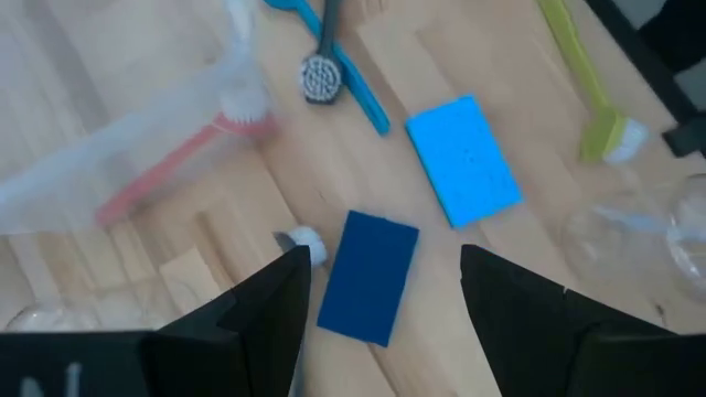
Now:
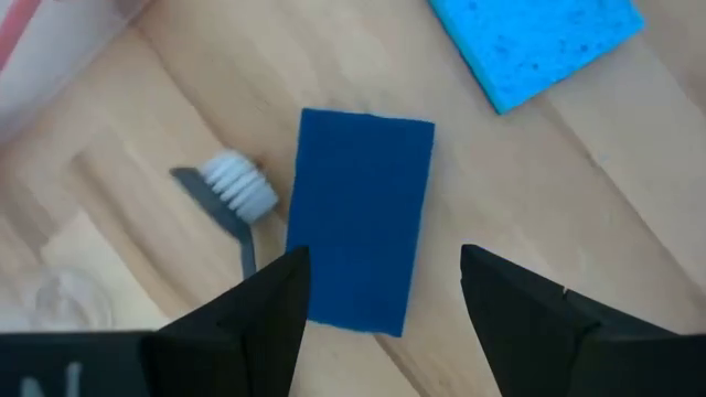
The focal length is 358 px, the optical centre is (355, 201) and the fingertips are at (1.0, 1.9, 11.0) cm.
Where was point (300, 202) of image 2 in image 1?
[340, 262]
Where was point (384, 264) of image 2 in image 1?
[382, 302]
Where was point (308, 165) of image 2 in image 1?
[348, 242]
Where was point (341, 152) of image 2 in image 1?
[367, 237]
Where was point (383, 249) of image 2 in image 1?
[383, 294]
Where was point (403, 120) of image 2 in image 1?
[403, 225]
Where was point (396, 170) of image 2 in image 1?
[396, 251]
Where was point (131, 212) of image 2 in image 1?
[228, 251]
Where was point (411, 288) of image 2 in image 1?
[394, 319]
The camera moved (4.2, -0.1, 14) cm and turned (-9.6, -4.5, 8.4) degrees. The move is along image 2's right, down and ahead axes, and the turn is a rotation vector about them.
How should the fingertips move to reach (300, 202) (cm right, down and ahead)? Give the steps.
Same point in image 1: (340, 262)
Lens distortion: small
Without the rotation = (340, 262) rotated by (9.6, 4.5, -8.4) degrees = (373, 201)
Shift in x = 373 - 300 = 73 px
Pixels from centre = 373 - 355 = 18 px
Depth = (focal length * move right - pixels from centre * move ahead) / shift = (358 * 4.2 - 18 * 14) / 73 = (1503.6 - 252) / 73 = 1251.6 / 73 = 17.1 cm
Right of the camera = (x - centre x) * depth / focal length = (300 - 355) * 17.1 / 358 = -2.6 cm
Down from the camera = (y - centre y) * depth / focal length = (202 - 201) * 17.1 / 358 = 0.0 cm
From the fingertips = (right, down, depth) - fingertips = (-2.6, 0.0, 17.1) - (1.0, 1.9, 11.0) = (-3.6, -1.9, 6.1) cm
Between the fingers? no
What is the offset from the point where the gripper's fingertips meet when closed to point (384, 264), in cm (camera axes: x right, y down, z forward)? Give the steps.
Same point in image 1: (382, 302)
Lens distortion: small
Without the rotation = (382, 302) rotated by (9.6, 4.5, -8.4) degrees = (419, 234)
Shift in x = 419 - 384 = 35 px
Pixels from centre = 419 - 355 = 64 px
Depth = (focal length * move right - pixels from centre * move ahead) / shift = (358 * 4.2 - 64 * 14) / 35 = (1503.6 - 896) / 35 = 607.6 / 35 = 17.4 cm
Right of the camera = (x - centre x) * depth / focal length = (384 - 355) * 17.4 / 358 = 1.4 cm
Down from the camera = (y - centre y) * depth / focal length = (264 - 201) * 17.4 / 358 = 3.1 cm
From the fingertips = (right, down, depth) - fingertips = (1.4, 3.1, 17.4) - (1.0, 1.9, 11.0) = (0.4, 1.2, 6.4) cm
Between the fingers? no
